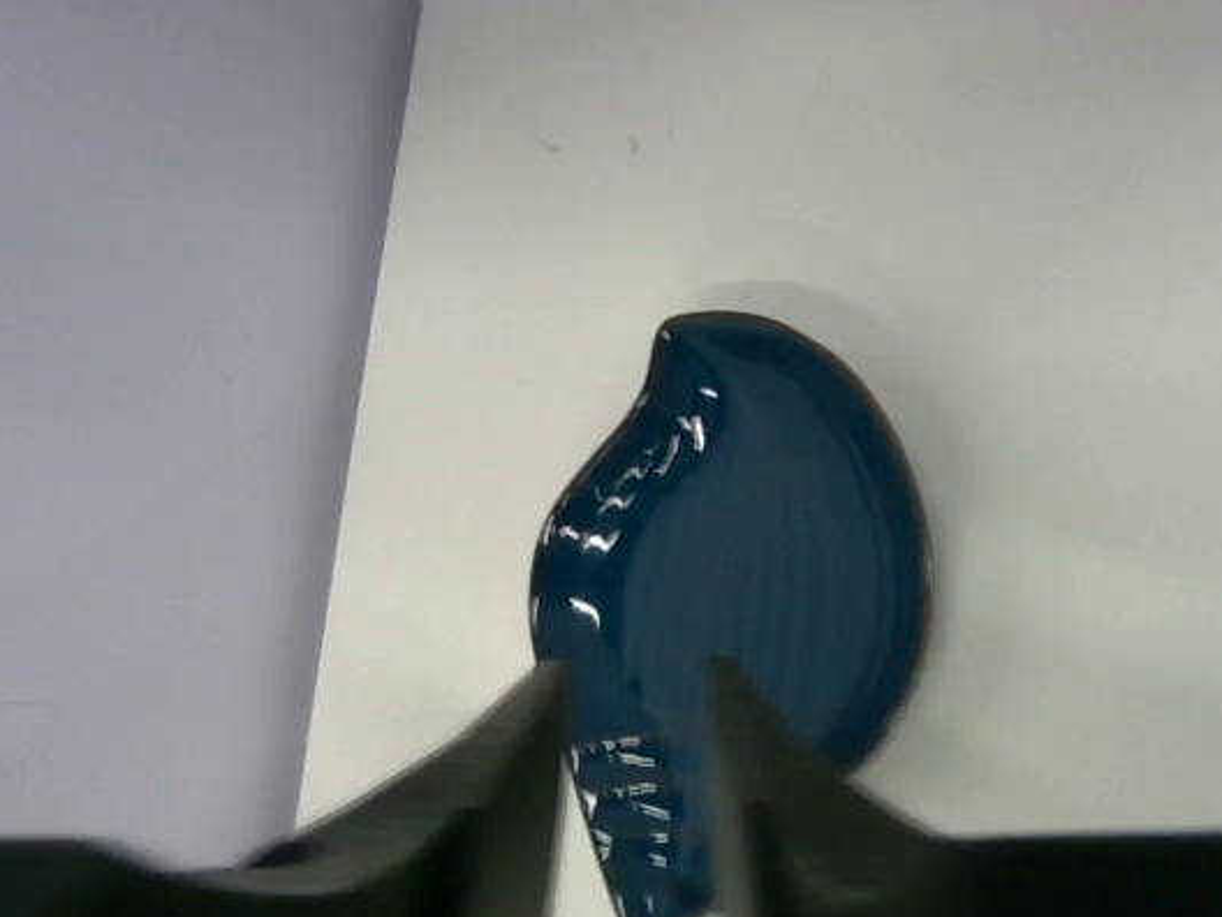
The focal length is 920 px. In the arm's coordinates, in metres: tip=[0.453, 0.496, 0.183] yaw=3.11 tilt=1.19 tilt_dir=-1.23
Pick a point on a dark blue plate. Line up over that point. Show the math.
Dark blue plate: at (744, 522)
Where the gripper would land: (993, 693)
Offset right in the image ≈ -0.069 m
Offset up in the image ≈ 0.055 m
Image right, in the arm's axes = (cos(yaw), sin(yaw)) = (cos(3.11), sin(3.11)) = (-1.000, 0.032)
Image up, in the arm's axes = (-sin(yaw), cos(yaw)) = (-0.032, -1.000)
Move = offset right × image right + offset up × image up = -0.069 × (-1.000, 0.032) + 0.055 × (-0.032, -1.000) = (0.067, -0.057) m
New position = tip + move = (0.453, 0.496) + (0.067, -0.057) = (0.520, 0.439) m
Distance to move = √(0.067² + (-0.057)²) = 0.088 m
Lined up already (within 0.02 m)? 0.088 ≥ 0.02, so no
